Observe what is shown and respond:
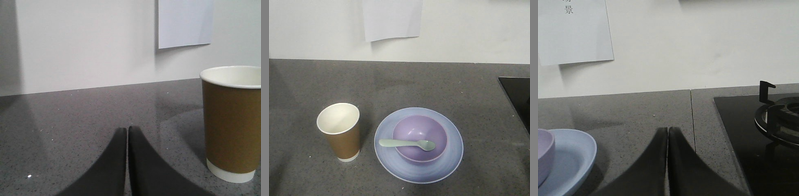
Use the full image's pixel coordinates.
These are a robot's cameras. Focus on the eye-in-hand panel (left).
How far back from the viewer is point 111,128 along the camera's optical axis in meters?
0.39

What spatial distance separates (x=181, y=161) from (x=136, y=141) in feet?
0.72

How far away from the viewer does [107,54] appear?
0.64 meters

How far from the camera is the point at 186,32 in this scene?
0.62m

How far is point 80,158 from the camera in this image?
30.8 centimetres

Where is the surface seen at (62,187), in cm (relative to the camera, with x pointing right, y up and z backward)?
(-7.9, -12.4, -25.5)

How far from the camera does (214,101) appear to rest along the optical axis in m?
0.23

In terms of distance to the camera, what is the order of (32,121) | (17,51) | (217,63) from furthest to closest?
1. (217,63)
2. (17,51)
3. (32,121)

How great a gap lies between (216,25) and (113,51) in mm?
333

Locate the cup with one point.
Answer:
(232,123)

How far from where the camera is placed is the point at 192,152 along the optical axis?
0.30 meters

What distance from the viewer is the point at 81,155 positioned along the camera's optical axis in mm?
314

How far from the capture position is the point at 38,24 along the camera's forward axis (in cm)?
59.1

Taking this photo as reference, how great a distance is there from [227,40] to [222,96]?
0.52 meters

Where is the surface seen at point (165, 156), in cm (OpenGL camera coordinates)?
(5.9, -10.1, -29.9)

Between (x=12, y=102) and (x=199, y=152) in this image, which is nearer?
(x=199, y=152)

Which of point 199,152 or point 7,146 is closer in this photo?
point 199,152
